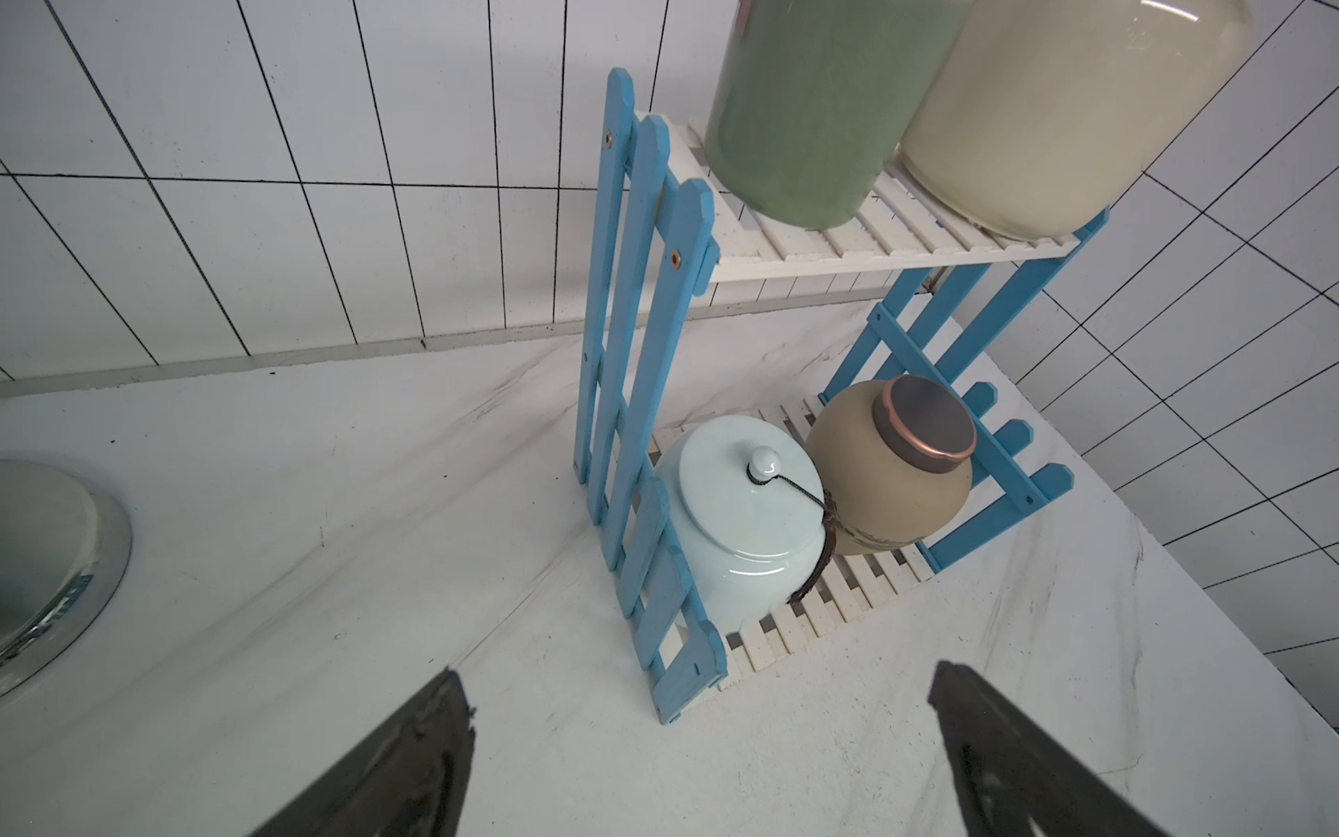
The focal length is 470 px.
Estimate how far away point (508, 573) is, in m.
0.348
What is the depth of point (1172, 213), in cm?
53.5
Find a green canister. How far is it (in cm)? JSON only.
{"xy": [830, 68], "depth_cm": 15.7}
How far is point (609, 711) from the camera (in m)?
0.318
